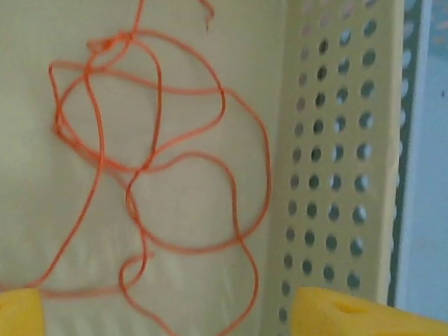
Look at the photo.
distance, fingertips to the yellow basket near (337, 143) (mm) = 147
